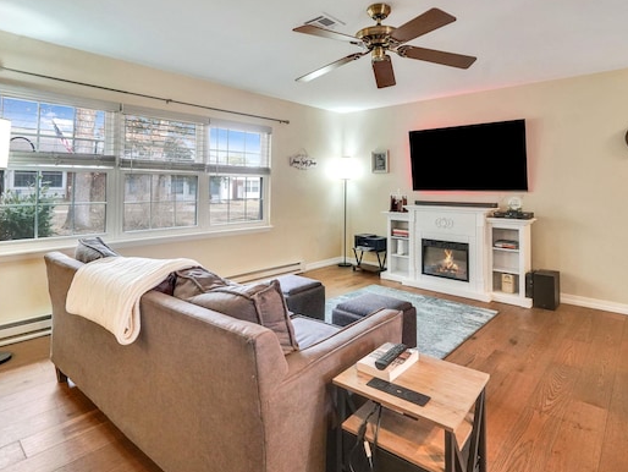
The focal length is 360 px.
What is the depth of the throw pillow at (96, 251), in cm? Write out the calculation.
Edges: (75, 259), (113, 250)
Physical span parallel to the image plane ≈ 22.8 cm
Span in pixels = sqrt((113 - 75)^2 + (259 - 250)^2) = 39 px
Distance from the camera = focal length * physical span / span in pixels = 360 * 22.8 / 39 = 210.5 cm
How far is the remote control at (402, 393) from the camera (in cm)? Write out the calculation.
Edges: (368, 380), (428, 402)
Physical span parallel to the image plane ≈ 21.3 cm
Span in pixels = sqrt((428 - 368)^2 + (402 - 380)^2) = 64 px
Distance from the camera = focal length * physical span / span in pixels = 360 * 21.3 / 64 = 119.8 cm
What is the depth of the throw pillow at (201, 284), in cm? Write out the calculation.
Edges: (174, 296), (226, 279)
Physical span parallel to the image plane ≈ 24.1 cm
Span in pixels = sqrt((226 - 174)^2 + (296 - 279)^2) = 55 px
Distance from the camera = focal length * physical span / span in pixels = 360 * 24.1 / 55 = 157.7 cm
